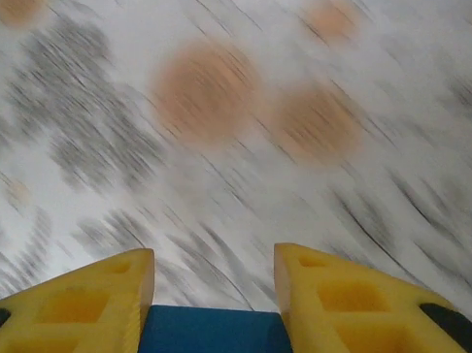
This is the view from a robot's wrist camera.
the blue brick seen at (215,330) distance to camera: 3 inches
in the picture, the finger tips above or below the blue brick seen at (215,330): above
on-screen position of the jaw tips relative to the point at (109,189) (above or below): below
